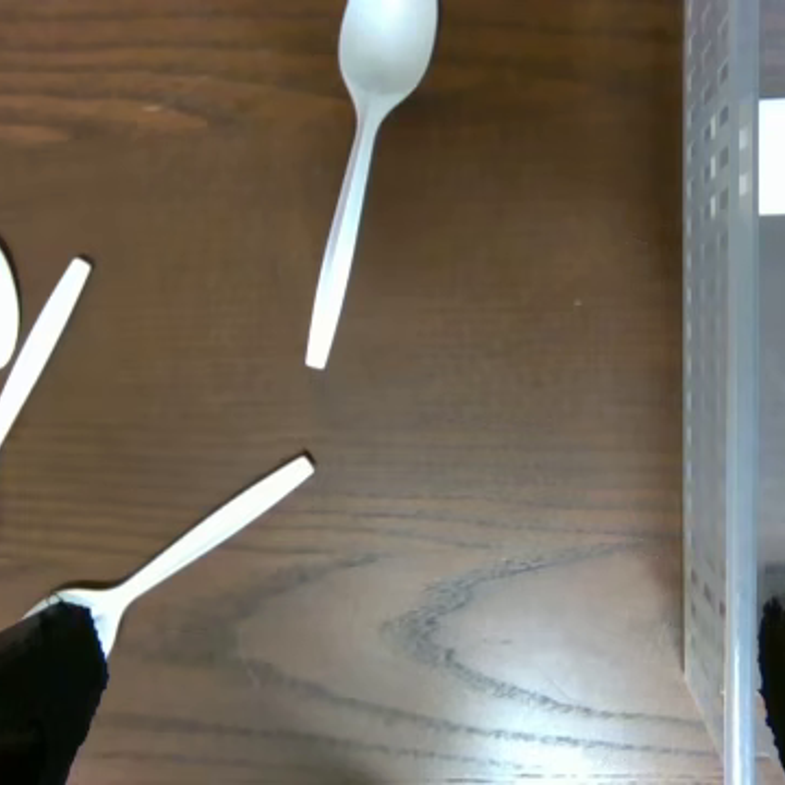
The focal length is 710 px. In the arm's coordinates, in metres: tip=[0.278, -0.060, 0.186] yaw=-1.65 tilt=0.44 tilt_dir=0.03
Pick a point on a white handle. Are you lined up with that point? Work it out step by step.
White handle: at (35, 349)
Where the gripper would land: (443, 465)
Offset right in the picture ~ -0.174 m
Offset up in the picture ~ 0.047 m
Picture right, in the arm's axes = (cos(yaw), sin(yaw)) = (cos(-1.65), sin(-1.65)) = (-0.079, -0.997)
Picture up, in the arm's axes = (-sin(yaw), cos(yaw)) = (0.997, -0.079)
Move = offset right * picture right + offset up * picture up = -0.174 * (-0.079, -0.997) + 0.047 * (0.997, -0.079) = (0.061, 0.170) m
Target = tip + move = (0.278, -0.060) + (0.061, 0.170) = (0.339, 0.110) m
Length of the move = sqrt(0.061**2 + 0.170**2) = 0.181 m
Lined up (within 0.02 m)? 0.181 >= 0.02, so no
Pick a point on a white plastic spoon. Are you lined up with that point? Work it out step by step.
White plastic spoon: at (123, 592)
Where the gripper would land: (443, 465)
Offset right in the picture ~ -0.137 m
Offset up in the picture ~ -0.057 m
Picture right, in the arm's axes = (cos(yaw), sin(yaw)) = (cos(-1.65), sin(-1.65)) = (-0.079, -0.997)
Picture up, in the arm's axes = (-sin(yaw), cos(yaw)) = (0.997, -0.079)
Move = offset right * picture right + offset up * picture up = -0.137 * (-0.079, -0.997) + (-0.057) * (0.997, -0.079) = (-0.046, 0.141) m
Target = tip + move = (0.278, -0.060) + (-0.046, 0.141) = (0.232, 0.081) m
Length of the move = sqrt((-0.046)**2 + 0.141**2) = 0.148 m
Lined up (within 0.02 m)? 0.148 >= 0.02, so no
